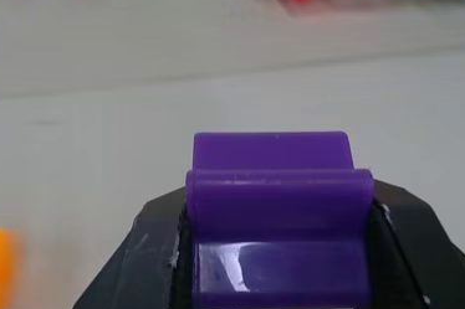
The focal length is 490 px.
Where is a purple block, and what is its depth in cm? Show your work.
Position in the image: (277, 200)
Endpoints: (191, 223), (366, 220)
Apparent size = √((366 − 191)² + (223 − 220)²) = 175 px
True size ≈ 2.9 cm
Depth = focal length × true size / apparent size = 490 × 2.9 / 175 = 8.1 cm
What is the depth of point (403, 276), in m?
0.065
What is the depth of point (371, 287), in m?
0.077
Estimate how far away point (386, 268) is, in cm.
7.1
